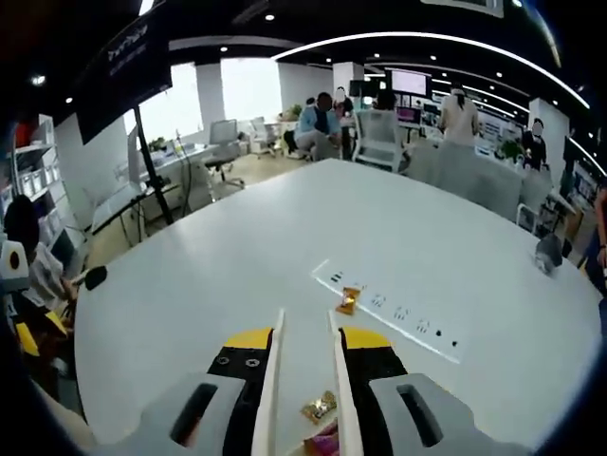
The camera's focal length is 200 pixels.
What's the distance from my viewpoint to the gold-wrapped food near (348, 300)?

0.291 m

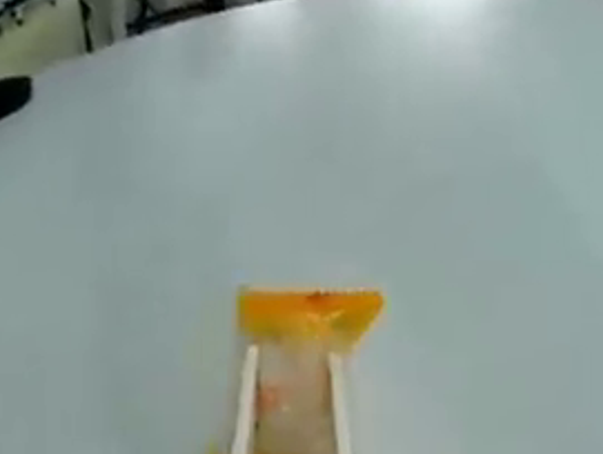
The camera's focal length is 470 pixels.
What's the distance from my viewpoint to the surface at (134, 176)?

0.332 m

